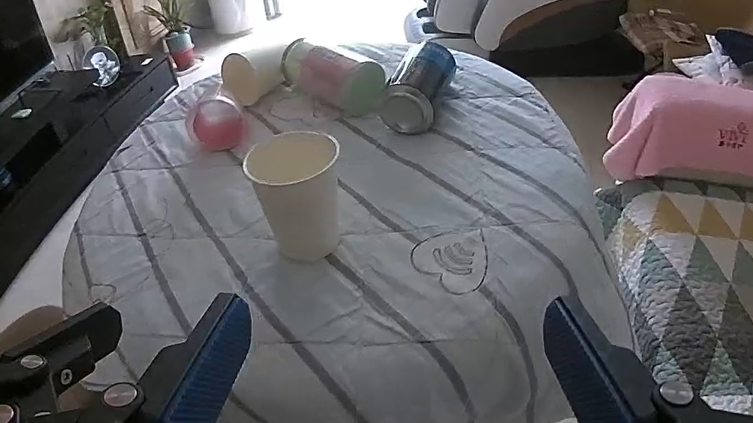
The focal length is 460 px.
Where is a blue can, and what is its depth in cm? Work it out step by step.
Position in the image: (426, 69)
Edges: (392, 76), (437, 95)
Span in pixels = sqrt((437 - 392)^2 + (95 - 76)^2) = 49 px
Real span ≈ 5.2 cm
Distance = focal length * real span / span in pixels = 460 * 5.2 / 49 = 48.8 cm
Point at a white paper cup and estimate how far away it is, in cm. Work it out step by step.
Position in the image: (288, 160)
Edges: (291, 132), (292, 259)
Span in pixels = sqrt((292 - 291)^2 + (259 - 132)^2) = 127 px
Real span ≈ 10.1 cm
Distance = focal length * real span / span in pixels = 460 * 10.1 / 127 = 36.6 cm
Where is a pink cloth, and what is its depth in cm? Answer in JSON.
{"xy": [676, 124], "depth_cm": 80.2}
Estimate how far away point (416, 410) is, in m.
0.288
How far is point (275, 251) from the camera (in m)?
0.376
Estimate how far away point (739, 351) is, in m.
0.577
